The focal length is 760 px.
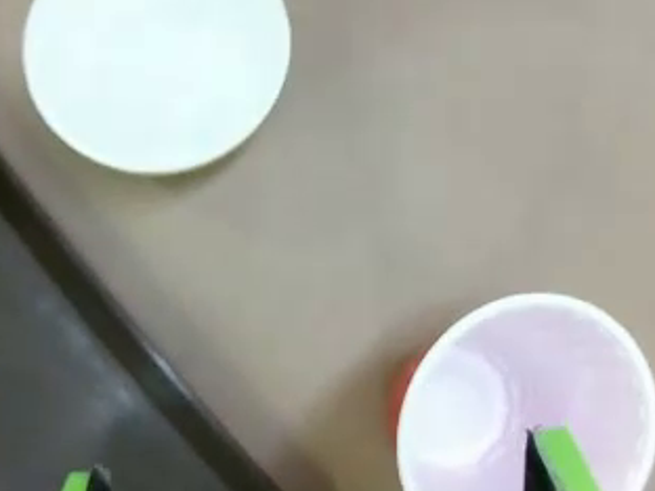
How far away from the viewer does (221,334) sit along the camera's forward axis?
338 mm

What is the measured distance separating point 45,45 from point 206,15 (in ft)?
0.23

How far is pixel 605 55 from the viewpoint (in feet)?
1.26

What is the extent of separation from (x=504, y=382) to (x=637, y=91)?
0.17m

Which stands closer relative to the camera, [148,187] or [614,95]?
[148,187]

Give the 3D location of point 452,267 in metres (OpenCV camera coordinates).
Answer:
(0.059, 0.011, 0.358)

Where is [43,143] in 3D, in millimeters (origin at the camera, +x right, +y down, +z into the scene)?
(-132, -46, 335)

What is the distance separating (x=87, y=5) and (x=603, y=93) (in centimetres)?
26.3

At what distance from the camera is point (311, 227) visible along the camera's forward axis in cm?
35.0

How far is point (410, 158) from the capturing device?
36.0 centimetres

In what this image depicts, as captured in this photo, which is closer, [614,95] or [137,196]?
[137,196]

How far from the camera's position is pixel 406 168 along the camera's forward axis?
36.0cm

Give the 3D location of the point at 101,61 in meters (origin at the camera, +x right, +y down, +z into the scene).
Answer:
(-0.093, -0.075, 0.299)

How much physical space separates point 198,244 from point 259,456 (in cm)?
10.0

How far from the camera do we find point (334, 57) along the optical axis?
361 mm

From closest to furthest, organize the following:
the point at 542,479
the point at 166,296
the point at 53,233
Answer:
1. the point at 542,479
2. the point at 53,233
3. the point at 166,296

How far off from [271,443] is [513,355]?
0.11 meters

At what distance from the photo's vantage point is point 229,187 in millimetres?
346

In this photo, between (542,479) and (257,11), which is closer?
(542,479)

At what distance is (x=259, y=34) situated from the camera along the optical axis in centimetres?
30.6

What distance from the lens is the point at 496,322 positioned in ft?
0.89

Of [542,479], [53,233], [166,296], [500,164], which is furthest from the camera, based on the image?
[500,164]
